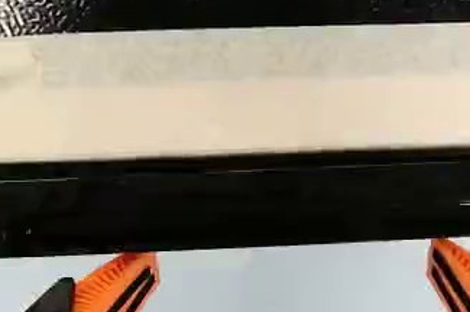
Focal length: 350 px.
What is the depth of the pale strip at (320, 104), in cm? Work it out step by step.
Real span ≈ 4.8 cm
Edge pixels: (318, 27), (322, 148)
Span in pixels = √((322 - 318)² + (148 - 27)²) = 121 px
Distance from the camera = focal length · real span / span in pixels = 350 · 4.8 / 121 = 13.9 cm
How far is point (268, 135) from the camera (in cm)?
13.6
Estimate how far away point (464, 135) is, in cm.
13.6
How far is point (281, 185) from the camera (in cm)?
14.5
